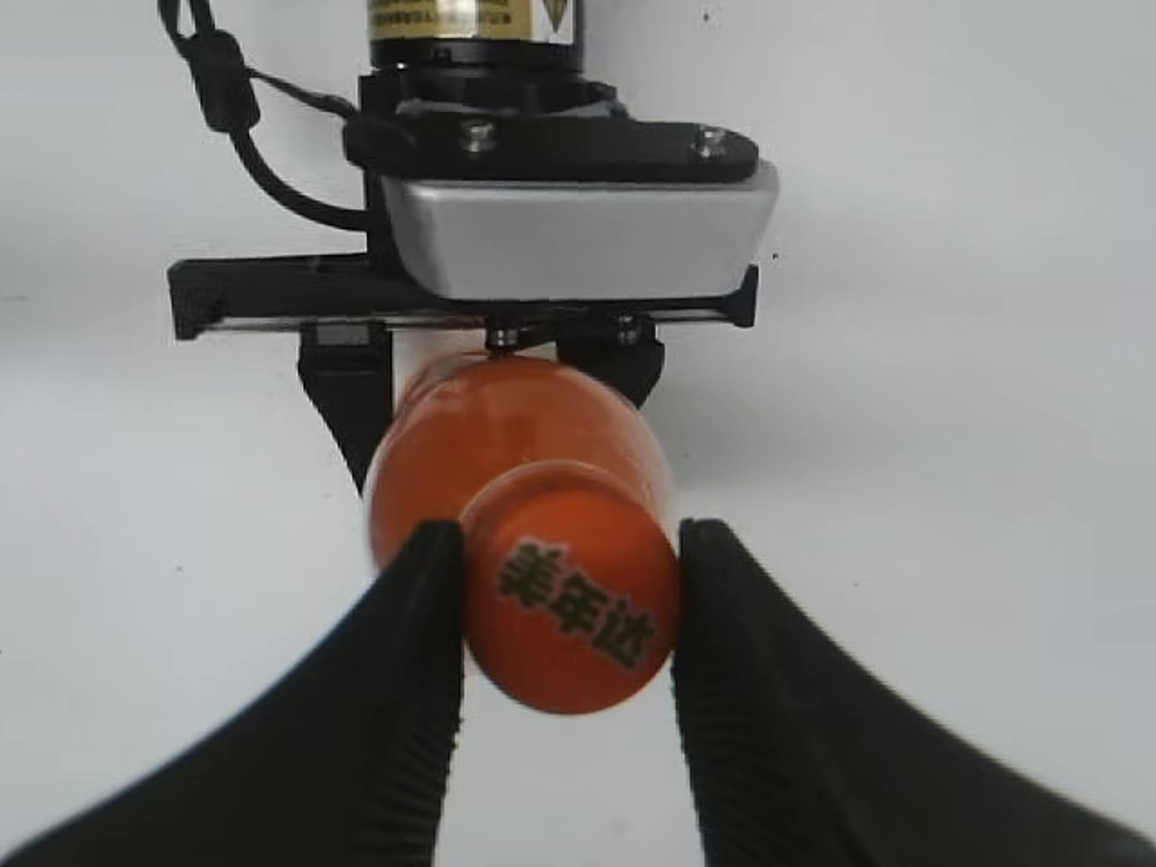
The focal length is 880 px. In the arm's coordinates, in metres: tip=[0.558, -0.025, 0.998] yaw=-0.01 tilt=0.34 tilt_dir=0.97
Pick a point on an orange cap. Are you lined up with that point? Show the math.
Orange cap: at (573, 611)
Spot straight below the gripper: (573, 587)
Error right in the image ≈ -0.003 m
Error up in the image ≈ 0.002 m
Image right, in the arm's axes = (cos(yaw), sin(yaw)) = (cos(-0.01), sin(-0.01)) = (1.000, -0.010)
Image up, in the arm's axes = (-sin(yaw), cos(yaw)) = (0.010, 1.000)
Move = error right × image right + error up × image up = -0.003 × (1.000, -0.010) + 0.002 × (0.010, 1.000) = (-0.003, 0.002) m
New position = tip + move = (0.558, -0.025) + (-0.003, 0.002) = (0.555, -0.023) m
Distance to move = √((-0.003)² + 0.002²) = 0.004 m
Lined up (within 0.02 m)? 0.004 < 0.02, so yes
